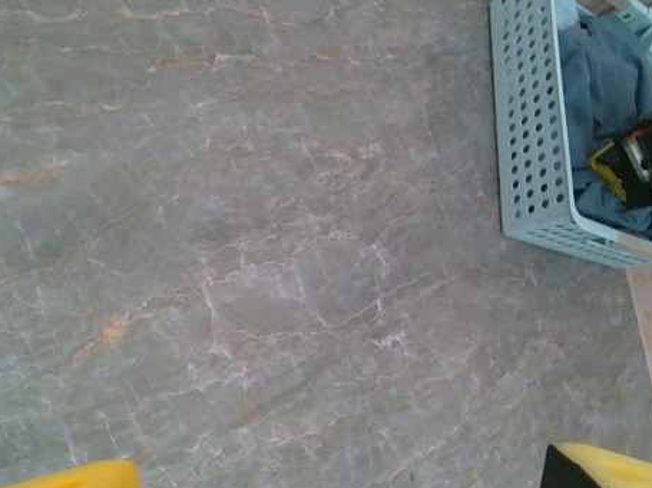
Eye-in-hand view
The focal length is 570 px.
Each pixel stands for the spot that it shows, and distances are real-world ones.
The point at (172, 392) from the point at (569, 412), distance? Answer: 15.0 inches
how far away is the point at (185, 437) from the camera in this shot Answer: 13.1 inches
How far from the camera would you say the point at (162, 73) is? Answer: 15.2 inches
